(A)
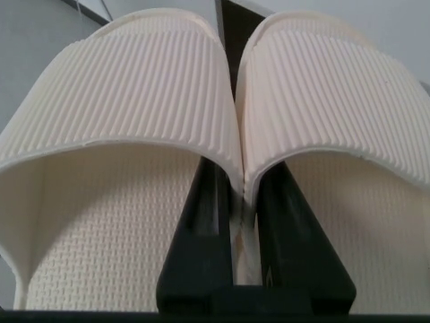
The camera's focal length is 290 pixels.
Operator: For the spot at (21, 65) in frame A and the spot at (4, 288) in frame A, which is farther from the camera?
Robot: The spot at (21, 65) in frame A is the more distant one.
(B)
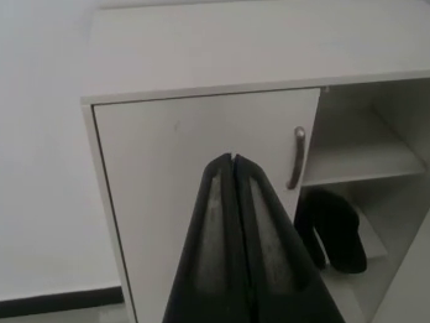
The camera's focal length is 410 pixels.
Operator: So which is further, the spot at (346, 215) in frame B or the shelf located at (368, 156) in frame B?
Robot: The spot at (346, 215) in frame B, I'd say.
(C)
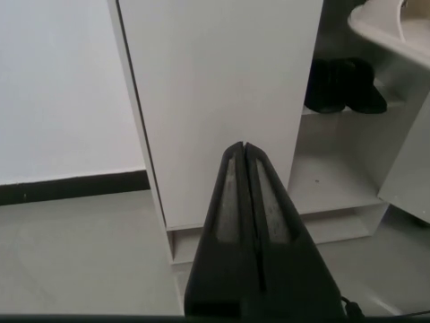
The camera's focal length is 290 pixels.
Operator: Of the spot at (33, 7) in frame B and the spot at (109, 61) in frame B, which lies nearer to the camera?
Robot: It looks like the spot at (109, 61) in frame B is nearer.
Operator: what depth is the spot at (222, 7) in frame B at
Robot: Looks like 2.3 feet.
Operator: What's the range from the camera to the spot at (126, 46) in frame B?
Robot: 1.8 feet, roughly.
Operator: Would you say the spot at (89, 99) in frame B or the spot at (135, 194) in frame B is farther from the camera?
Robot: The spot at (135, 194) in frame B, I'd say.
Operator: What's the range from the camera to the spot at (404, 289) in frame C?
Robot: It's 2.5 feet away.
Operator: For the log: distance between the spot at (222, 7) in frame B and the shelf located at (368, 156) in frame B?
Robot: They're about 1.2 feet apart.
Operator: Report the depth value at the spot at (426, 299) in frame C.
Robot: 2.4 feet from the camera.
